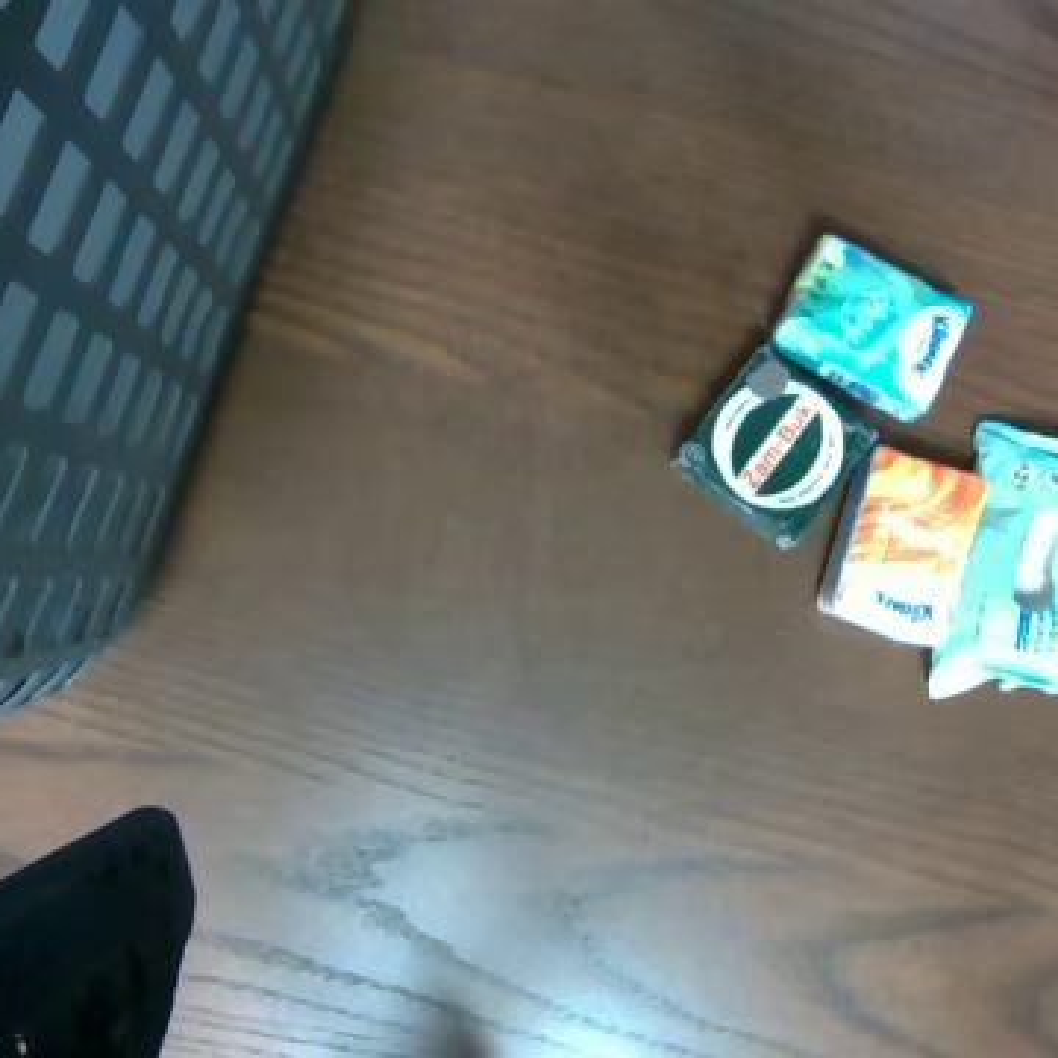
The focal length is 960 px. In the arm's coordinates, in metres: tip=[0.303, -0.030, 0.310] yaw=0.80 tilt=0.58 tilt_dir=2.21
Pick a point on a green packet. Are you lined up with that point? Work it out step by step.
Green packet: pixel (774, 451)
Going straight down, the gripper lands at: (562, 690)
Error right in the picture ≈ 0.086 m
Error up in the picture ≈ 0.101 m
Picture right, in the arm's axes = (cos(yaw), sin(yaw)) = (cos(0.80), sin(0.80)) = (0.697, 0.717)
Picture up, in the arm's axes = (-sin(yaw), cos(yaw)) = (-0.717, 0.697)
Move = error right * picture right + error up * picture up = 0.086 * (0.697, 0.717) + 0.101 * (-0.717, 0.697) = (-0.012, 0.132) m
Target = tip + move = (0.303, -0.030) + (-0.012, 0.132) = (0.291, 0.102) m
Distance to move = sqrt((-0.012)^2 + 0.132^2) = 0.133 m
Lined up (within 0.02 m)? 0.133 >= 0.02, so no
